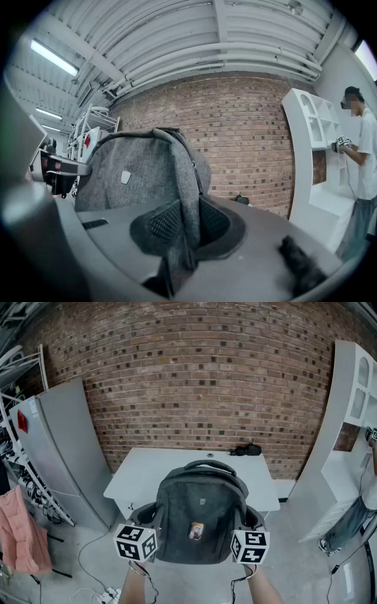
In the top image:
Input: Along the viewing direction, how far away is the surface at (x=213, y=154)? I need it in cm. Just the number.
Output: 95.1
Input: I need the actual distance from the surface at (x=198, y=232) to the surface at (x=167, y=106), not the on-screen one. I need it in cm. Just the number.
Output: 141.0
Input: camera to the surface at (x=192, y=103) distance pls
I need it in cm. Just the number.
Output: 111.3
